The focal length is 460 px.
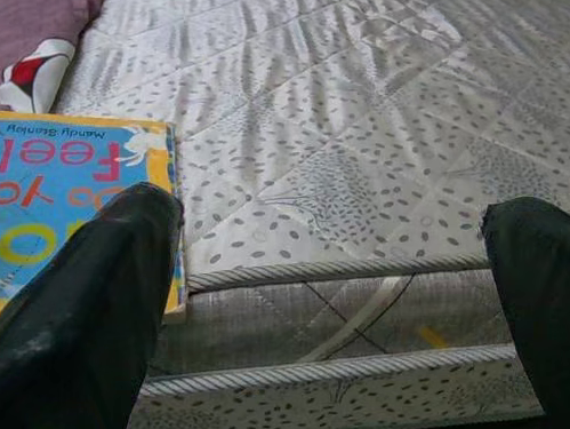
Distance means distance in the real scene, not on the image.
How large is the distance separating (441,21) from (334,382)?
531mm

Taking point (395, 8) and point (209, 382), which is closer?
point (209, 382)

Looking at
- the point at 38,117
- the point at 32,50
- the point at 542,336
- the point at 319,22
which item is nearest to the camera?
the point at 542,336

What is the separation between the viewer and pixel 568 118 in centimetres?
47.8

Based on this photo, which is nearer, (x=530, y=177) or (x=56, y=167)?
(x=56, y=167)

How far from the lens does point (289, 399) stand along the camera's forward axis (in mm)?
360

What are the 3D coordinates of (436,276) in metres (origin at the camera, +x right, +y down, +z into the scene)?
(0.106, 0.043, 0.324)

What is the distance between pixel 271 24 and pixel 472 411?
494 millimetres

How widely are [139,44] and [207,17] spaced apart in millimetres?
110

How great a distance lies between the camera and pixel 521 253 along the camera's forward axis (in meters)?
0.086

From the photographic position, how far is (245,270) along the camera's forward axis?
0.311 metres

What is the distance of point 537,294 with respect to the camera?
3.19 inches

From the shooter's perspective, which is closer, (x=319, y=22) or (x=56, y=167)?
(x=56, y=167)

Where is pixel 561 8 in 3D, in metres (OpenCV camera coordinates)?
(0.449, -0.334, 0.727)

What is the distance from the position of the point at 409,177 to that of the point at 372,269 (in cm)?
11.1

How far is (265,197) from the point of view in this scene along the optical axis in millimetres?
364

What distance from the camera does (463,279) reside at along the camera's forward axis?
326 mm

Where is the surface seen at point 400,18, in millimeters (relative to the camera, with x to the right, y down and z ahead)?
(163, -276, 641)

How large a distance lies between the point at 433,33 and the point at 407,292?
43.0 centimetres

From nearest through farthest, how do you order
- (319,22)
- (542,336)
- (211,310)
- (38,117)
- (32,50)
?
(542,336) < (211,310) < (38,117) < (32,50) < (319,22)

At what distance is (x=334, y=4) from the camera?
2.173 ft

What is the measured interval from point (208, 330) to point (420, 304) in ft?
0.472

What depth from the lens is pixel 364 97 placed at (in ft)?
1.573
